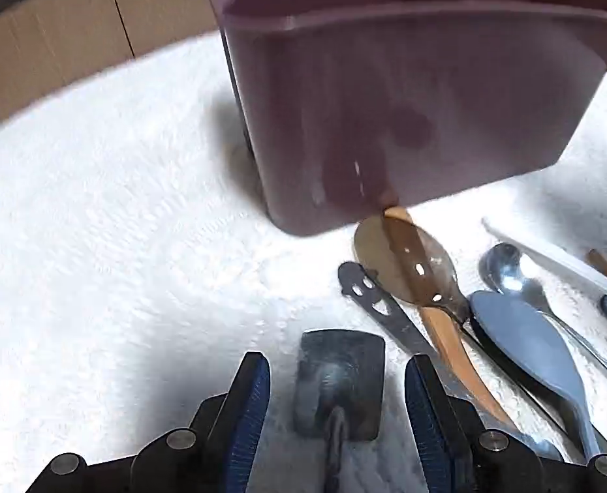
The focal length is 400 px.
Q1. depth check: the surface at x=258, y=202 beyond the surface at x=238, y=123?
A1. no

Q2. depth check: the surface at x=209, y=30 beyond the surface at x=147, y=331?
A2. yes

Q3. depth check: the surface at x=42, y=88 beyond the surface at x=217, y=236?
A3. yes

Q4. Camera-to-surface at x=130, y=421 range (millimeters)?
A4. around 132 mm

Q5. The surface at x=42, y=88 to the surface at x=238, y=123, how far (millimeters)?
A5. around 204 mm

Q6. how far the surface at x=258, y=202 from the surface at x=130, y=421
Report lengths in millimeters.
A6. around 110 mm

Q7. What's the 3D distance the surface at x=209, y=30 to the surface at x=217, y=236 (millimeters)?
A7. around 215 mm

